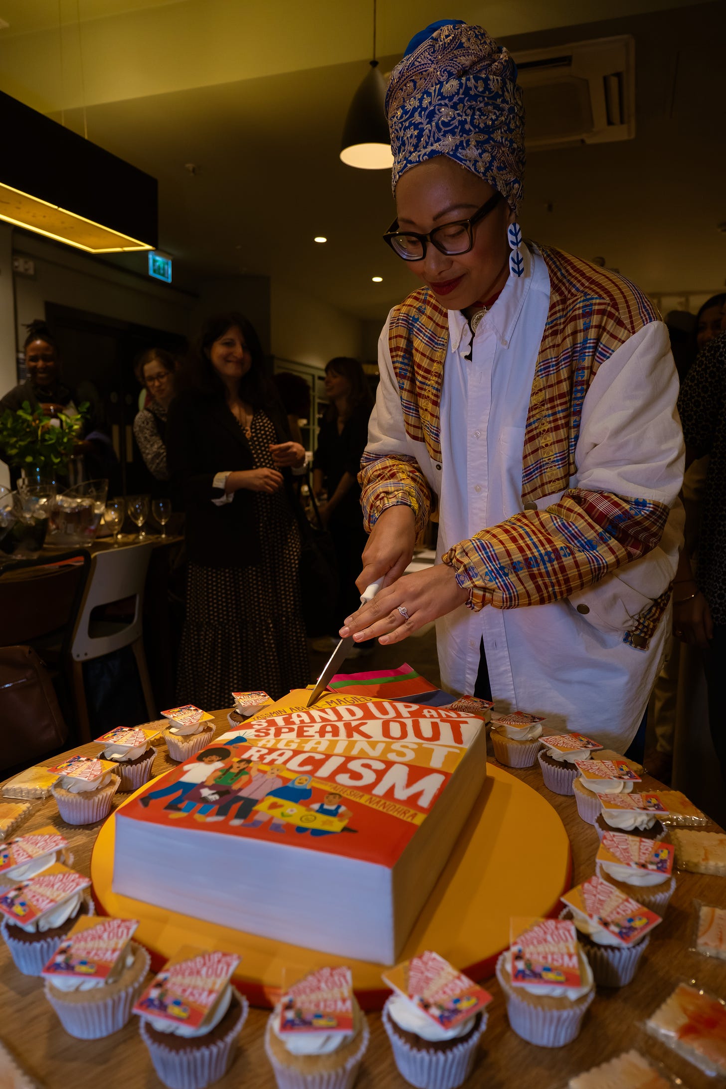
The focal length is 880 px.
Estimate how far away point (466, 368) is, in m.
1.290
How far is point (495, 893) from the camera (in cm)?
82.2
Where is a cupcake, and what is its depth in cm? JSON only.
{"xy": [543, 993], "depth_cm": 69.8}
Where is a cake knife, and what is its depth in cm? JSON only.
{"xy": [341, 650], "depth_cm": 109.8}
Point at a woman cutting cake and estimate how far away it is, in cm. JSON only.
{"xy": [515, 424], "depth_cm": 122.5}
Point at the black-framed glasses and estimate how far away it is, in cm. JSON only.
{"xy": [439, 235], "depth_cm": 112.4}
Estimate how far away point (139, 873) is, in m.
0.810
